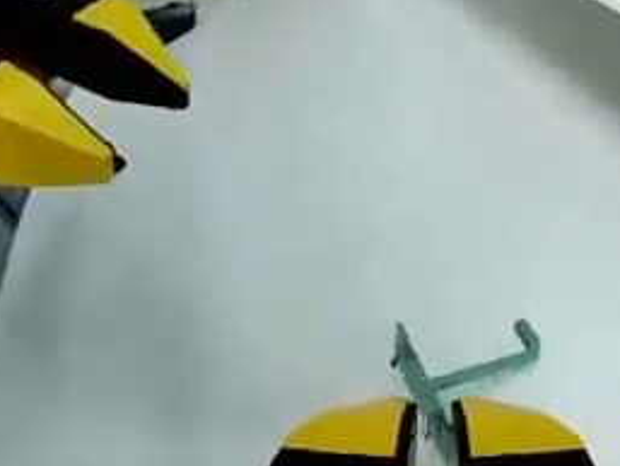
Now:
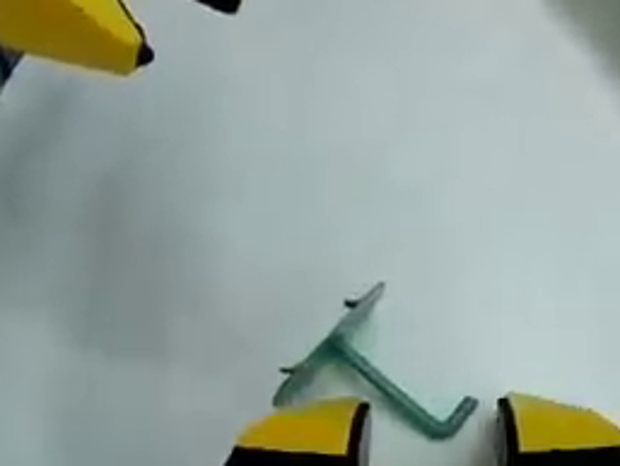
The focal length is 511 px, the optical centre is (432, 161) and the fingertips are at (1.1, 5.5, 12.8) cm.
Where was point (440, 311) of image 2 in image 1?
[456, 329]
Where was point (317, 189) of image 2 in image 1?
[318, 248]
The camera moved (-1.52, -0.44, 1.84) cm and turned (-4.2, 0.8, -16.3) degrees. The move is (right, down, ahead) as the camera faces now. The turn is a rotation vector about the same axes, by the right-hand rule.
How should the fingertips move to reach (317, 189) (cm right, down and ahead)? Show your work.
Match in image 1: (318, 248)
Lens distortion: too large to triangulate
Depth ≈ 18.4 cm
Right of the camera = (x − centre x) × depth ÷ focal length = (317 − 432) × 18.4 ÷ 511 = -4.1 cm
Down from the camera = (y − centre y) × depth ÷ focal length = (189 − 161) × 18.4 ÷ 511 = 1.0 cm
Offset = (right, down, depth) − fingertips = (-4.1, 1.0, 18.4) − (1.1, 5.5, 12.8) = (-5.2, -4.5, 5.6) cm
Would closing now pinch that exact spot? no
